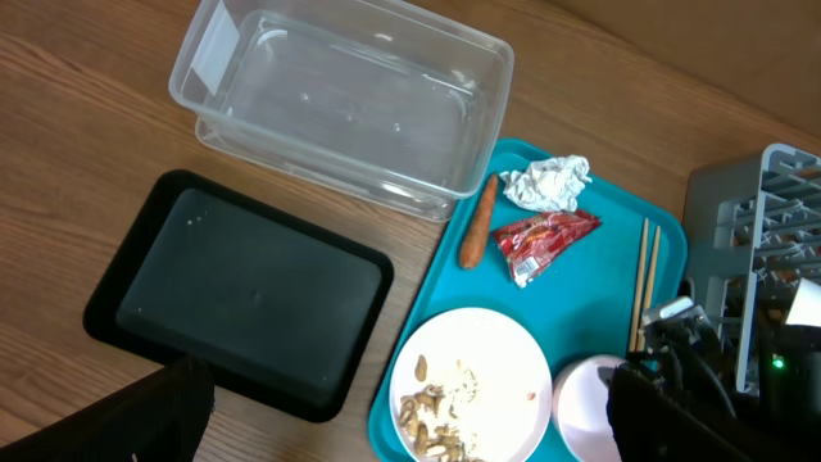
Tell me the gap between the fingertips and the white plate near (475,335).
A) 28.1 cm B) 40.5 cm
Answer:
B)
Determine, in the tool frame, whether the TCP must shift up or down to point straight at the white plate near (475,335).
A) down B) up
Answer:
A)
